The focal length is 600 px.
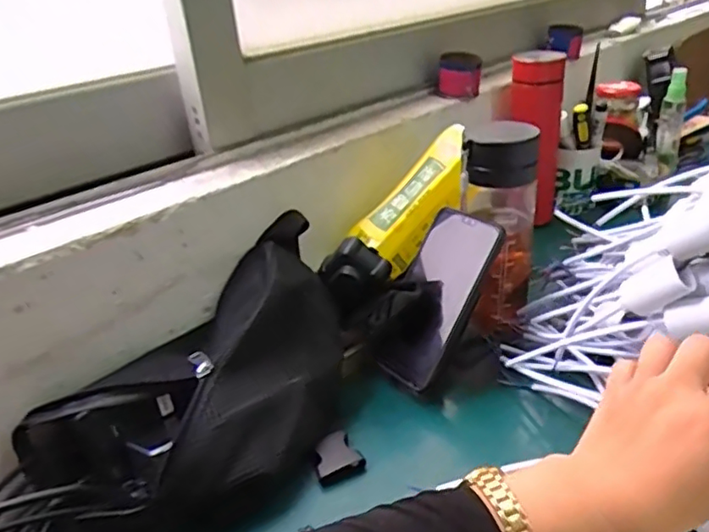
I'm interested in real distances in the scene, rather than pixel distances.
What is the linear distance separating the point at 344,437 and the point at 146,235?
226 mm

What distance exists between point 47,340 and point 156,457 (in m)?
0.128

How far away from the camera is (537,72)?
71.2cm

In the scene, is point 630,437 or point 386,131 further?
point 386,131

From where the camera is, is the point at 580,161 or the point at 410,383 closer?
the point at 410,383

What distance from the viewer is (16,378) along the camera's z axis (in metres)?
0.443

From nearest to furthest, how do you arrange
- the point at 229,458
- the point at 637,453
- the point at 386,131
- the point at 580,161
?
the point at 637,453 → the point at 229,458 → the point at 386,131 → the point at 580,161

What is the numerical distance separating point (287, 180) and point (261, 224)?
4.7cm

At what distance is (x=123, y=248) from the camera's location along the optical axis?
0.460 m

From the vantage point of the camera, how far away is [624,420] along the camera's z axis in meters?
0.334

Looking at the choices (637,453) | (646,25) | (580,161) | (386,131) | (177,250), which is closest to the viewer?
(637,453)

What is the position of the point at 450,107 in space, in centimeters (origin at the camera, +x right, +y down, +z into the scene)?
(11.3, -18.7, 69.9)

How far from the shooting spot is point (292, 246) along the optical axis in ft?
1.832

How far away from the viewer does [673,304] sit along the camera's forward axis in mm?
410

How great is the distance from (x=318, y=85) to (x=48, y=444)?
414 millimetres

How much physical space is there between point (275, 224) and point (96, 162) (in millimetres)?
161

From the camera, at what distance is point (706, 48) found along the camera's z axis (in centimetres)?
121.0

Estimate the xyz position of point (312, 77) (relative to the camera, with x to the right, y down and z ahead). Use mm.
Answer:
(-43, -192, 608)

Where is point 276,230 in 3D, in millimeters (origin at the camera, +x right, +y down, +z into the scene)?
(-70, -32, 542)

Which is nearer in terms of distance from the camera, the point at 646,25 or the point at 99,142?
the point at 99,142

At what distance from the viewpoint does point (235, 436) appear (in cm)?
42.3

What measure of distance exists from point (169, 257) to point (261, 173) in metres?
0.111

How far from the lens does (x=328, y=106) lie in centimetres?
66.4
